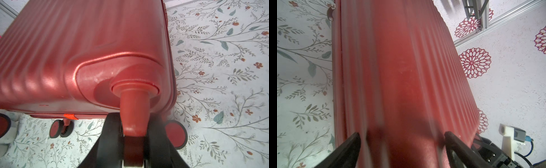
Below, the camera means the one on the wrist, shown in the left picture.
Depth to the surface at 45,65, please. 9.5 cm
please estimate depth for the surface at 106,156 6.2 cm
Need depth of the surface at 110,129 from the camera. 6.9 cm
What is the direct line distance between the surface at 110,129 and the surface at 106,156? 1.5 cm
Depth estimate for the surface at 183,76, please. 29.8 cm
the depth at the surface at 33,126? 43.4 cm
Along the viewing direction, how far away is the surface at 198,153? 21.9 cm
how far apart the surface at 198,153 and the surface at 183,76 19.0 cm
